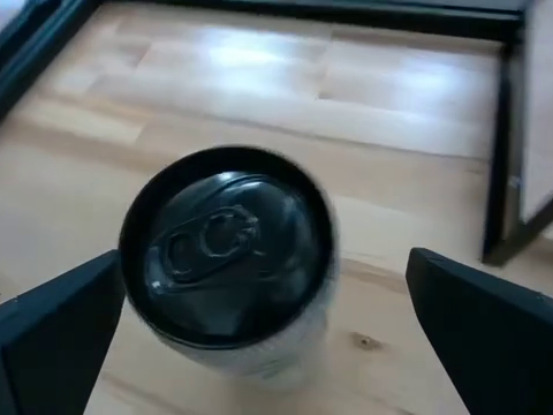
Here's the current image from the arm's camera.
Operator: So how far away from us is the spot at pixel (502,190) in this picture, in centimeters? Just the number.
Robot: 26.2
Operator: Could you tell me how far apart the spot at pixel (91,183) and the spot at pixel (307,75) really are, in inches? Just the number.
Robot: 8.0
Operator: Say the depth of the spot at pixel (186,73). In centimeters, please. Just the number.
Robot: 34.2
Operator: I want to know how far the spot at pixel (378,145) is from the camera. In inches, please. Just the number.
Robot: 11.3
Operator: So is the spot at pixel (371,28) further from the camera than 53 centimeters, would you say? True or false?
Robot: False.
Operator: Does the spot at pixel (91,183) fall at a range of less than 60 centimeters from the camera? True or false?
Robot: True.
